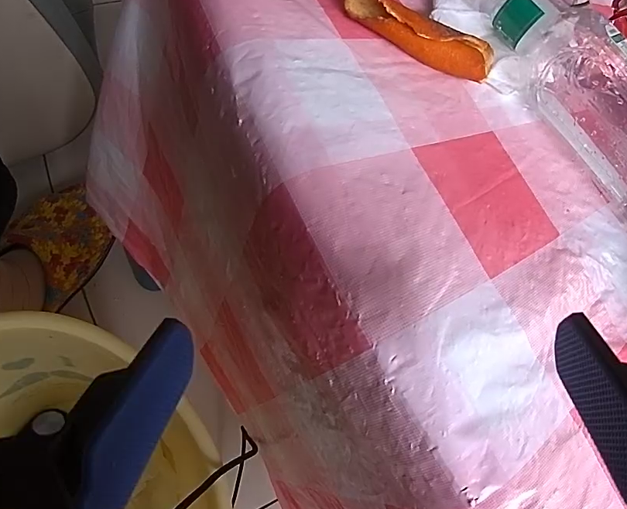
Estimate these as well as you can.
In the real scene, the point at <530, 340> and the point at <531, 178> are separated by 7.9cm, point to point.
In the real scene, the point at <464, 464> and the point at <385, 21> are separated by 17.1cm, point to point.
In the real scene, the point at <237, 286> and the point at <74, 330> are separated by 12.4cm, point to point.
The image puts the point at <464, 464> at a depth of 12.2cm.
